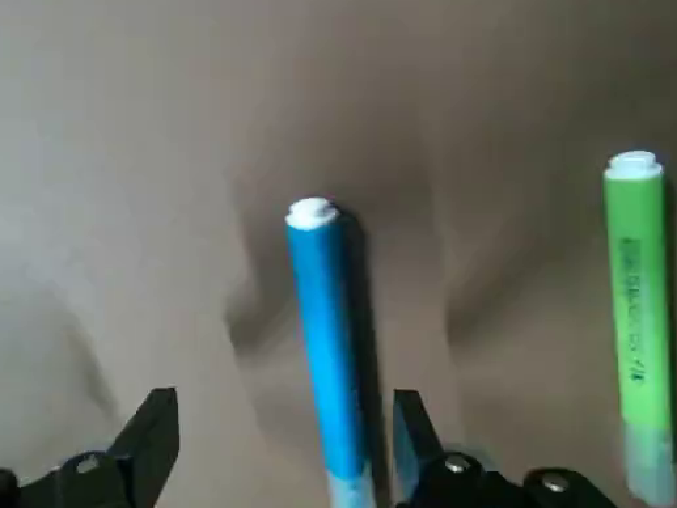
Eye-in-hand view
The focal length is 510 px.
Q: Tell me how wide the green marker at (x=637, y=318) is.
A: About 2 cm, judging by the image.
Q: From where this photo was taken, how far away is the green marker at (x=637, y=318)?
A: The camera is 16 cm from the green marker at (x=637, y=318).
Q: Let me know the depth of the blue marker at (x=329, y=343).
A: It's roughly 16 cm from the lens.
